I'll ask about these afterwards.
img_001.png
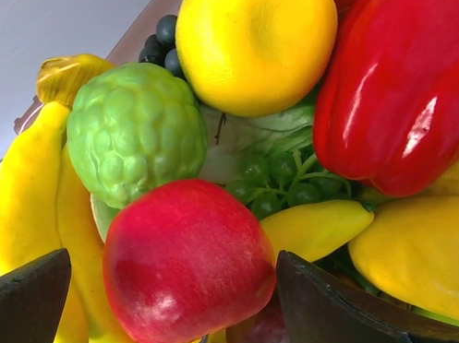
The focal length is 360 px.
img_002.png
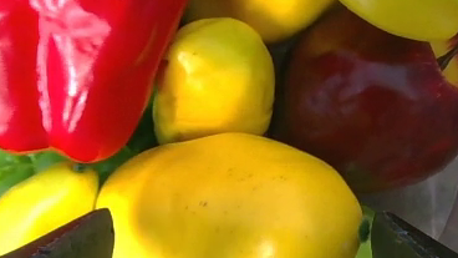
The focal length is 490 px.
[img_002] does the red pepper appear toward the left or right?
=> left
